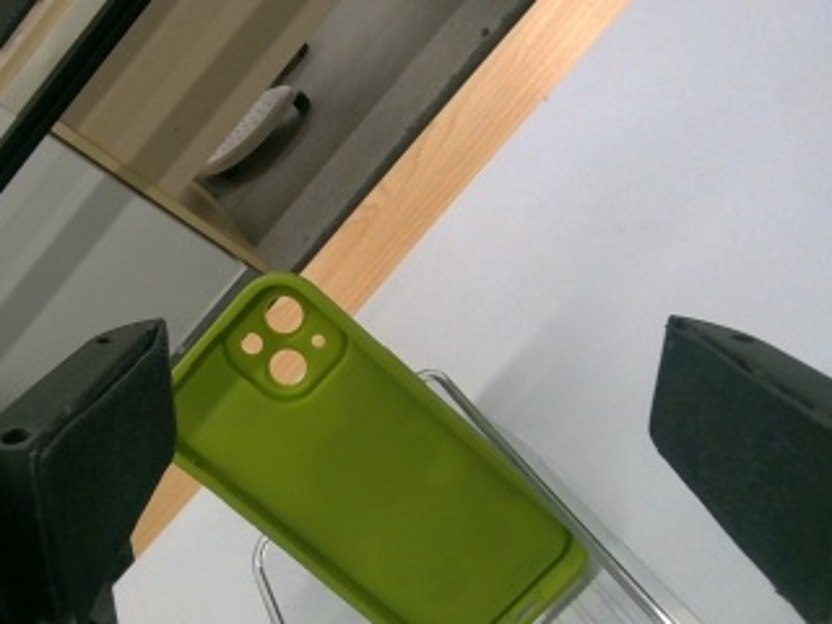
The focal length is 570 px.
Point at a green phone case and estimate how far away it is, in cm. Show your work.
Position in the image: (373, 469)
Edges: (300, 560), (440, 400)
Size in the image = √((440 - 300)² + (560 - 400)²) = 213 px
Real size ≈ 7.5 cm
Distance from the camera = focal length × real size / size in the image = 570 × 7.5 / 213 = 20.1 cm
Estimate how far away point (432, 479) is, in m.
0.197
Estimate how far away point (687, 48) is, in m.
0.279
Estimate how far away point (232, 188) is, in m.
1.864
